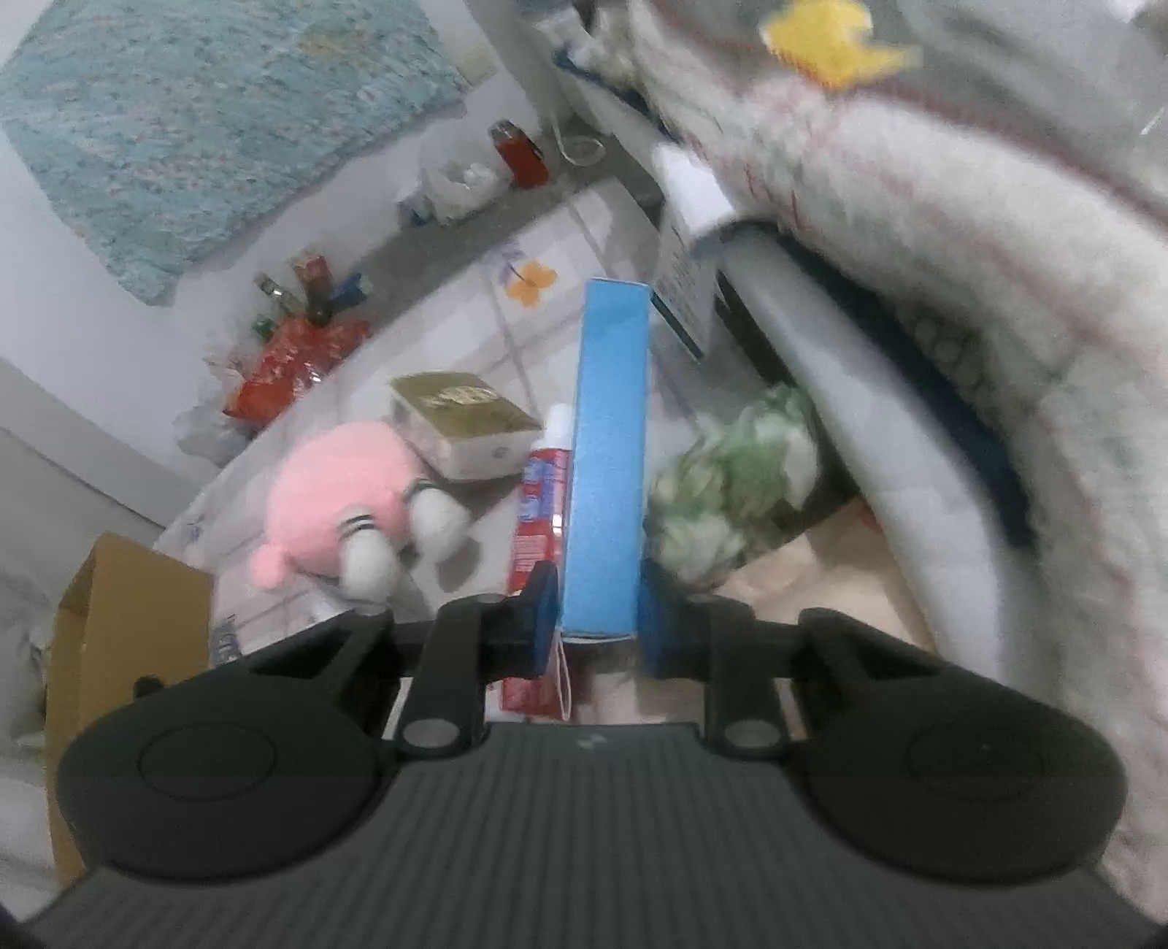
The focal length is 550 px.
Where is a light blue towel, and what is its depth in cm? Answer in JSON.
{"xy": [220, 90], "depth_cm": 94.5}
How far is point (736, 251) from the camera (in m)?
0.16
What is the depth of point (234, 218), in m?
1.23
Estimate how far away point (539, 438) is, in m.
0.25
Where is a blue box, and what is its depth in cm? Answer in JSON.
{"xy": [606, 502], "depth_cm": 13.0}
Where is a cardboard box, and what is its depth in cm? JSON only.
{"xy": [136, 611], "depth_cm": 30.3}
